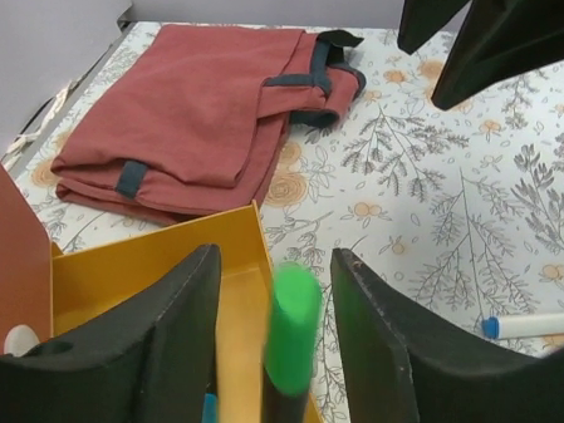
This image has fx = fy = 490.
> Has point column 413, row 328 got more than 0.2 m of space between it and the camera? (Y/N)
N
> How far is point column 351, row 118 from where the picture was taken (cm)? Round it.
Around 43 cm
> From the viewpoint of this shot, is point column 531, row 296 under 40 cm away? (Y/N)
Y
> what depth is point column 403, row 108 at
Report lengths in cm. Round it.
Around 44 cm
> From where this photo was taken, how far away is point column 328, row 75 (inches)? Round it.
Around 18 in
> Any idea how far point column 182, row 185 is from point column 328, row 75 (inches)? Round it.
Around 7 in
